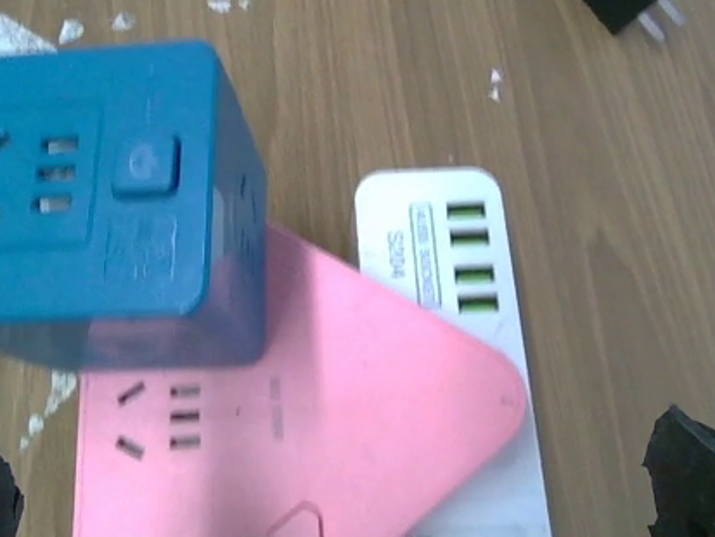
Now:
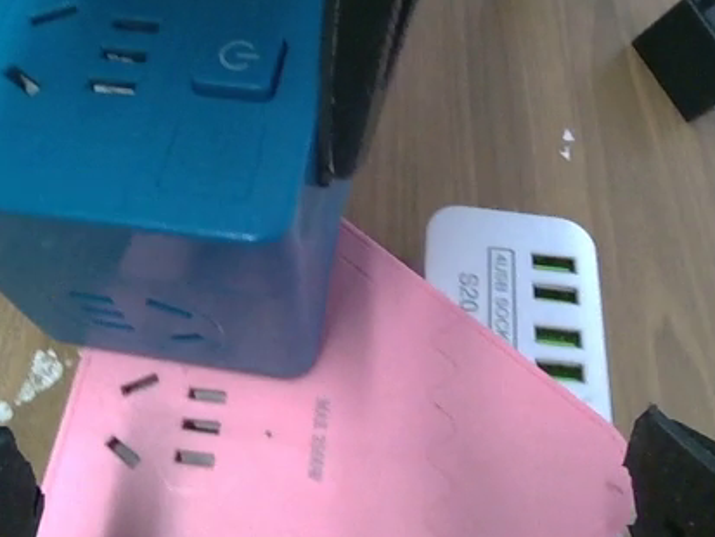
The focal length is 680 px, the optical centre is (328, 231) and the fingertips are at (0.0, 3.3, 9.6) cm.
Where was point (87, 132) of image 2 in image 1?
[41, 245]
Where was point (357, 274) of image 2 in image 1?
[287, 271]
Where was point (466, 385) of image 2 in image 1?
[385, 344]
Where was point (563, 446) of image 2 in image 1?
[465, 383]
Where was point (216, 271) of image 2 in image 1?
[162, 326]
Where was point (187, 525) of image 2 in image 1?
[190, 492]
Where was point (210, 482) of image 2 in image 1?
[200, 457]
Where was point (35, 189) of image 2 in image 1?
[14, 300]
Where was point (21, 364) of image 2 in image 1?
[43, 383]
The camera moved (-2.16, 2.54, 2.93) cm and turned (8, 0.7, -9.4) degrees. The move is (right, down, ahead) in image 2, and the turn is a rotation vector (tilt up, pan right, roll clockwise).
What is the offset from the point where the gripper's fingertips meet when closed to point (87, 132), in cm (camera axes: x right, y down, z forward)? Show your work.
Match in image 1: (41, 245)
Lens distortion: small
Corrected for the turn = (41, 245) rotated by (-8, -0.7, 9.4) degrees = (23, 292)
Parallax in y = 292 − 132 = 160 px
Pixels from centre = 292 − 231 = 61 px
Depth = (focal length × move down − pixels from centre × move ahead) / parallax = (680 × 2.54 − 61 × 2.93) / 160 = (1727.2 − 178.73) / 160 = 1548.47 / 160 = 9.7 cm
Right of the camera = (x − centre x) × depth / focal length = (87 − 328) × 9.7 / 680 = -3.4 cm
Down from the camera = (y − centre y) × depth / focal length = (132 − 231) × 9.7 / 680 = -1.4 cm
Offset = (right, down, depth) − fingertips = (-3.4, -1.4, 9.7) − (0.0, 3.3, 9.6) = (-3.4, -4.7, 0.1) cm
Would closing now pinch that exact spot? no
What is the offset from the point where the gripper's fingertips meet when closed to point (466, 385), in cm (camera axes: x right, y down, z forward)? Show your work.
Match in image 1: (385, 344)
Lens distortion: small
Corrected for the turn = (385, 344) rotated by (-8, -0.7, 9.4) degrees = (351, 452)
Parallax in x = 351 − 466 = -115 px
Pixels from centre = 351 − 328 = 23 px
Depth = (focal length × move right − pixels from centre × move ahead) / parallax = (680 × (-2.16) − 23 × 2.93) / (-115) = (-1468.8 − 67.39) / (-115) = -1536.19 / (-115) = 13.4 cm
Right of the camera = (x − centre x) × depth / focal length = (466 − 328) × 13.4 / 680 = 2.7 cm
Down from the camera = (y − centre y) × depth / focal length = (385 − 231) × 13.4 / 680 = 3.0 cm
Offset = (right, down, depth) − fingertips = (2.7, 3.0, 13.4) − (0.0, 3.3, 9.6) = (2.7, -0.3, 3.8) cm
Would closing now pinch that exact spot? no
